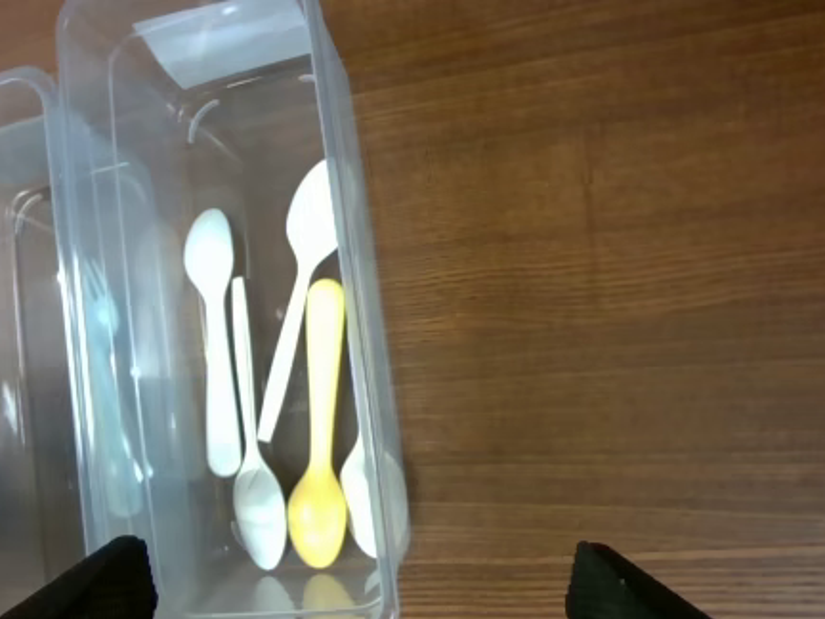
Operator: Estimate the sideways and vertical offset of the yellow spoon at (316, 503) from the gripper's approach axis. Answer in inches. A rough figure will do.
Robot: Left 1 inch and down 6 inches.
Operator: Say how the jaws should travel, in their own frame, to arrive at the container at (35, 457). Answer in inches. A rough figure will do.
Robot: The gripper should go 8 inches left, 7 inches down and 10 inches forward.
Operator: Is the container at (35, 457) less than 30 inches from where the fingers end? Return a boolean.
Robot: True
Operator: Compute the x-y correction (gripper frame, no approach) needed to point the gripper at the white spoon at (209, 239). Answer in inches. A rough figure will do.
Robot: Move 4 inches left and 1 inch down.
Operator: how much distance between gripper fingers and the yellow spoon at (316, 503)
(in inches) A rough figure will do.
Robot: About 10 inches.
